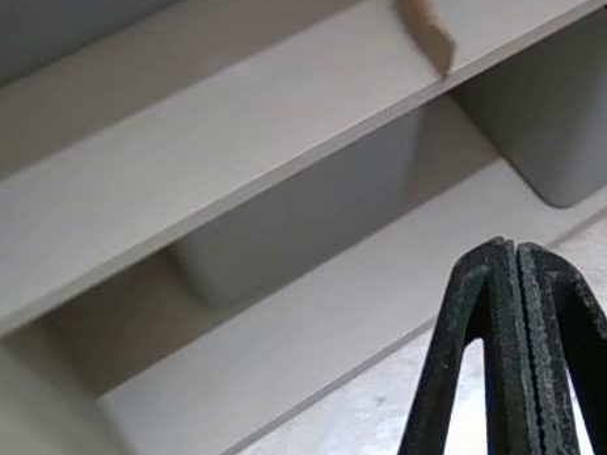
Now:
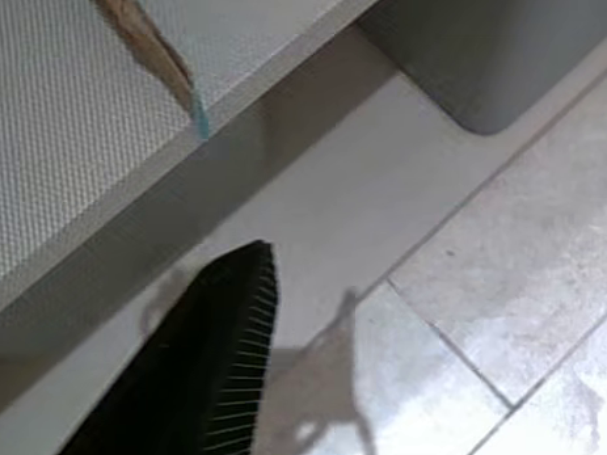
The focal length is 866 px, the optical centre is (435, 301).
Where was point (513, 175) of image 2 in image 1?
[573, 245]
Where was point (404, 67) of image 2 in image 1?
[504, 152]
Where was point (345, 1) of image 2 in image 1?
[507, 44]
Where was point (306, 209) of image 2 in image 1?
[420, 241]
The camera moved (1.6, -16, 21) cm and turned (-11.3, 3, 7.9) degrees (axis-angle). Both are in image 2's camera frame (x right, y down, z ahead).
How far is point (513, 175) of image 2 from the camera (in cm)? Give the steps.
Match in image 1: (573, 245)
Lens distortion: small
With the camera's turn undone = (573, 245) rotated by (11.3, -3, -7.9) degrees = (510, 54)
Parallax in y = 54 - 175 = -121 px
Pixels from centre = 54 - 301 = -247 px
Depth = (focal length * move down - pixels from centre * move ahead) / parallax = (866 * (-16) - (-247) * 21) / (-121) = (-13856 - (-5187)) / (-121) = -8669 / (-121) = 71.6 cm
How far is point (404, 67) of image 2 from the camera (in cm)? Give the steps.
Match in image 1: (504, 152)
Lens distortion: small
With the camera's turn undone = (504, 152) rotated by (11.3, -3, -7.9) degrees = (427, -37)
Parallax in y = -37 - 67 = -104 px
Pixels from centre = -37 - 301 = -338 px
Depth = (focal length * move down - pixels from centre * move ahead) / parallax = (866 * (-16) - (-338) * 21) / (-104) = (-13856 - (-7098)) / (-104) = -6758 / (-104) = 65.0 cm
